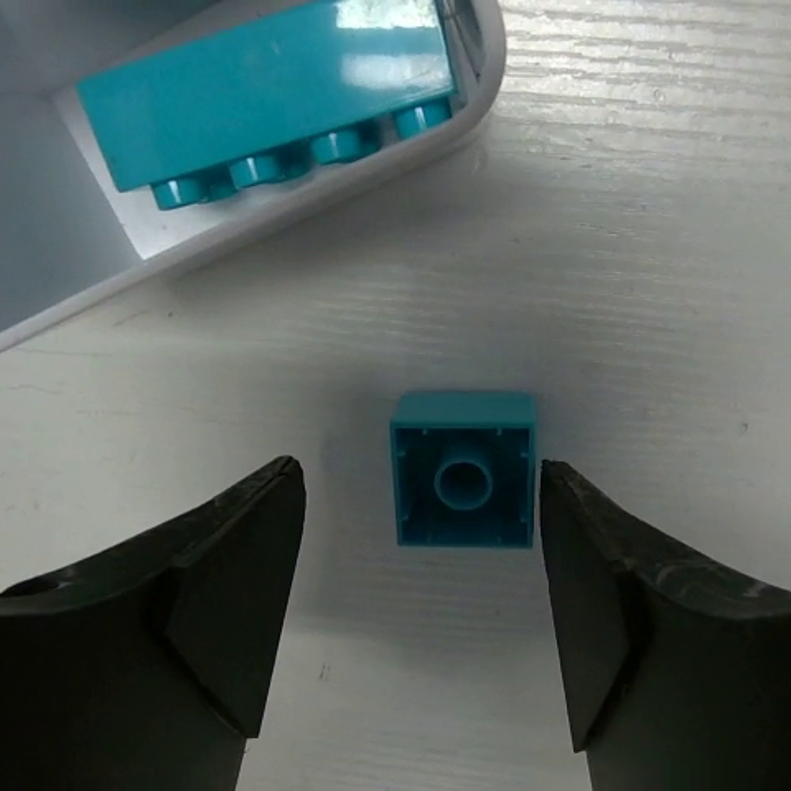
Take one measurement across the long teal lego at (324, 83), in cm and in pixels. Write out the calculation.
True size ≈ 6.2 cm
Opposite edges: (104, 153), (445, 45)
Size in pixels = √((445 - 104)² + (153 - 45)²) = 358 px
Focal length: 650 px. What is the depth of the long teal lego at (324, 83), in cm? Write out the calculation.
Distance from the camera = focal length · true size / size in pixels = 650 · 6.2 / 358 = 11.3 cm
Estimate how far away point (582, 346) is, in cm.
15.4
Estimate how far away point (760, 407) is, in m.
0.156
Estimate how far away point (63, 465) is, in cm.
17.9
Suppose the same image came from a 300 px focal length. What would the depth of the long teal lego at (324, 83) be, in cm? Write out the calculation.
Distance from the camera = focal length · true size / size in pixels = 300 · 6.2 / 358 = 5.2 cm
